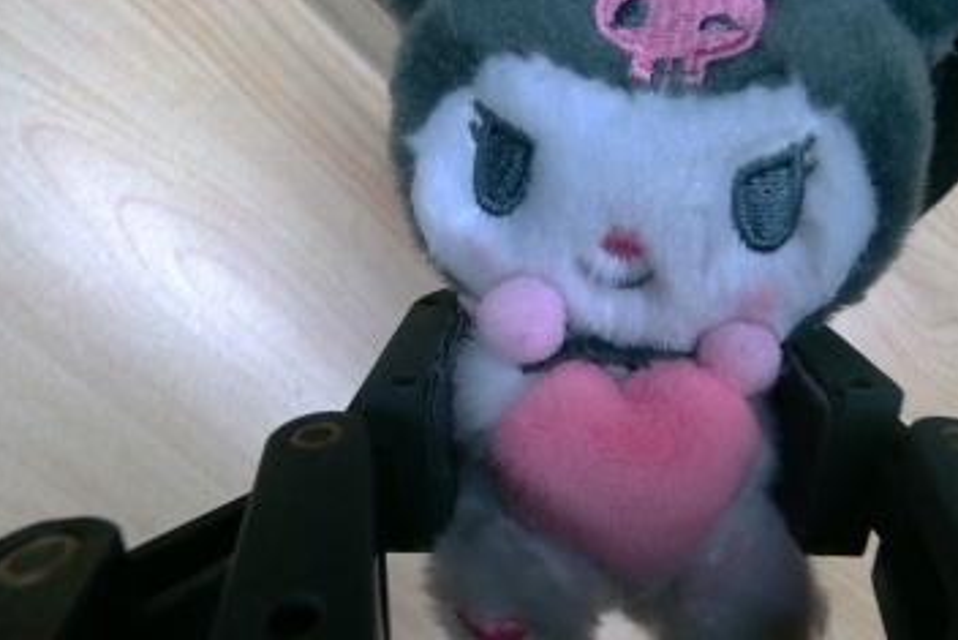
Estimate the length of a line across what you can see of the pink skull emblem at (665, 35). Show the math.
Physical span ≈ 1.6 cm
Endpoints: (605, 35), (755, 35)
Apparent span = 755 - 605 = 150 px
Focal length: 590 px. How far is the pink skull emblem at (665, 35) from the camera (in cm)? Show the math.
Depth = focal length · physical span / apparent span = 590 · 1.6 / 150 = 6.3 cm
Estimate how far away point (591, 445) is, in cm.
6.9
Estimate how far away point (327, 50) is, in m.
0.173
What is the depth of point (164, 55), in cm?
16.8
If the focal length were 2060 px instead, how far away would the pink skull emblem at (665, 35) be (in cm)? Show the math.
Depth = focal length · physical span / apparent span = 2060 · 1.6 / 150 = 22.0 cm
